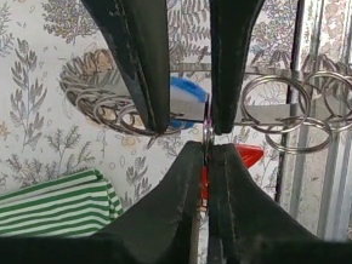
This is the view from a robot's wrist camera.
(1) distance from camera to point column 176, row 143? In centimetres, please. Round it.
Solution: 47 centimetres.
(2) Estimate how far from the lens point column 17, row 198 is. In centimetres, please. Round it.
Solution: 49 centimetres.
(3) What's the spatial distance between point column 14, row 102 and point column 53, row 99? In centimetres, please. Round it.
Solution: 4 centimetres.
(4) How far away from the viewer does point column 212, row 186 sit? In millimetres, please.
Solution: 104 millimetres.
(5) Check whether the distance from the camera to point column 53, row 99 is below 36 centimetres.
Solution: No.
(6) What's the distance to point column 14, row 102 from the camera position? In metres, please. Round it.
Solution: 0.48 metres.
